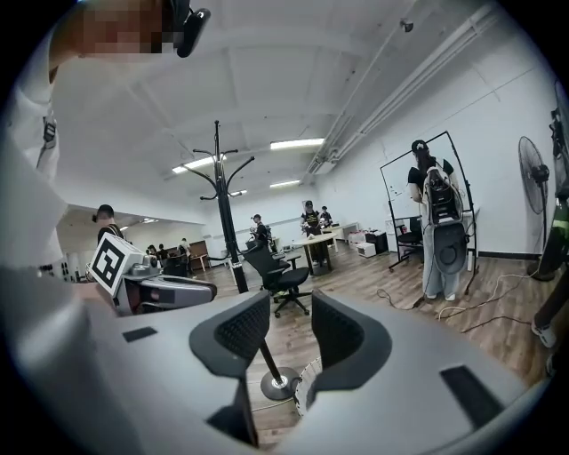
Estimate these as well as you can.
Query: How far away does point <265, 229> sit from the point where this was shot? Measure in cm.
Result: The camera is 357.7 centimeters from point <265, 229>.
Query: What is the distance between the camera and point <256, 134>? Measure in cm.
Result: Approximately 298.5 centimeters.
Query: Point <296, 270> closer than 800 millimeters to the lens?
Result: no
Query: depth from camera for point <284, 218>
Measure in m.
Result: Close to 5.552 meters.
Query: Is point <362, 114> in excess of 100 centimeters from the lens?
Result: yes
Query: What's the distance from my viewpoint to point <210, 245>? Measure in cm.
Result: Point <210, 245> sits about 537.4 centimeters away.
